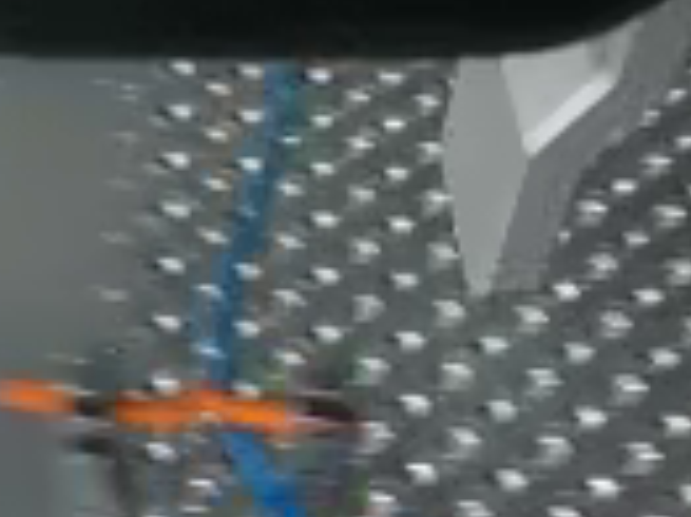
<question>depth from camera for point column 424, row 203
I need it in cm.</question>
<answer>44 centimetres</answer>
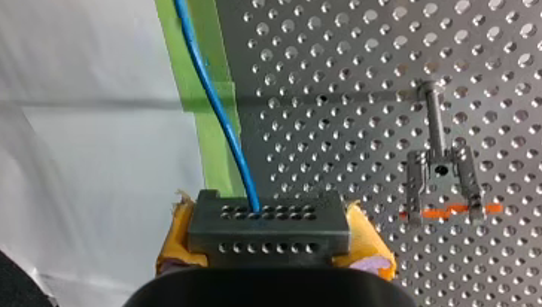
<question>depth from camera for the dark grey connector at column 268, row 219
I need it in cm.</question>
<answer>12 centimetres</answer>
